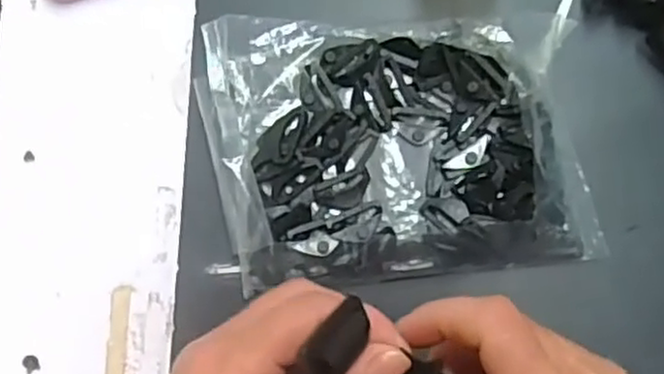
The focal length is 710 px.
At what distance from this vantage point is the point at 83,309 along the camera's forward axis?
0.37 metres

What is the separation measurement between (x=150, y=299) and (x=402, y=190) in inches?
5.54

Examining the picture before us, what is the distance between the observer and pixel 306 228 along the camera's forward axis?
0.36 meters

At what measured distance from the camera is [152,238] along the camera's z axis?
0.37m

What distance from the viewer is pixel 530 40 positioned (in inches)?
14.17

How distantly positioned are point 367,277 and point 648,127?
169 millimetres

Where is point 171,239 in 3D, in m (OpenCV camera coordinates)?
(-0.082, 0.027, 0.374)

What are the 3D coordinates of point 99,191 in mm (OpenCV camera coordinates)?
(-119, 2, 377)

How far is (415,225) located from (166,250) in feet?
0.42

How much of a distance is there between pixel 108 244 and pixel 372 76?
0.525ft

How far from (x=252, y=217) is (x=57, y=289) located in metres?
0.11

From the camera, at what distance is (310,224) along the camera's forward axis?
36.3 centimetres

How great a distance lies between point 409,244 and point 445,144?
0.179ft

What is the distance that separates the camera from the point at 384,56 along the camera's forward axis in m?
0.37

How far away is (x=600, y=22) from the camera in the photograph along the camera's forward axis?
1.232ft

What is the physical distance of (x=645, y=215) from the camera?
36.7 cm

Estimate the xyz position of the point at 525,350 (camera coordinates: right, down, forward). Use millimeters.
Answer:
(65, 55, 234)

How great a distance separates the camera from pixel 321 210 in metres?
0.36
